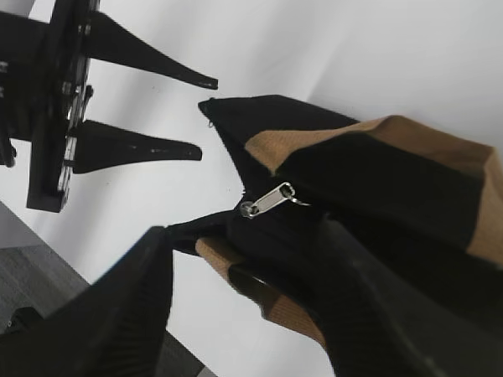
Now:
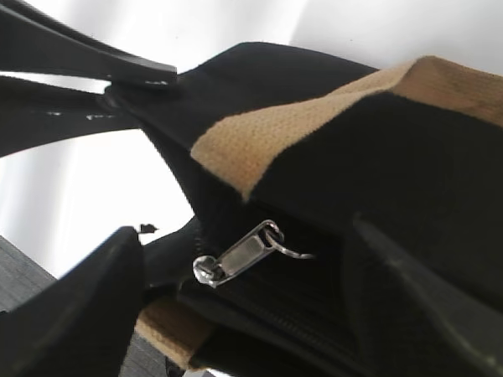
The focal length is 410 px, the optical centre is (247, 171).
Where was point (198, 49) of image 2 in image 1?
hidden
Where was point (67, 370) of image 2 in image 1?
on the gripper
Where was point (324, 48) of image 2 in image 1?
[332, 109]
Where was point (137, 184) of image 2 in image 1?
[171, 203]
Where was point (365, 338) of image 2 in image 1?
on the gripper
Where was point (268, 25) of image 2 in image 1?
[292, 89]
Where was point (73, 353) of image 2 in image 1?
on the gripper
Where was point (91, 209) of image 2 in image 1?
[129, 221]
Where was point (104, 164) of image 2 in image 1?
[146, 184]
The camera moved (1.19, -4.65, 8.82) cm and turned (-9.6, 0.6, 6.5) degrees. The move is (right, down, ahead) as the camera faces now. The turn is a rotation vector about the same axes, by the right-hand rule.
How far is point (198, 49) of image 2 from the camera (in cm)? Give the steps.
Same point in image 1: hidden, so can't triangulate
Depth by eye ≈ 34.4 cm
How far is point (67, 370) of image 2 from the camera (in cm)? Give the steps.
Same point in image 1: it moves with the camera, so can't triangulate
Depth by eye ≈ 7.2 cm
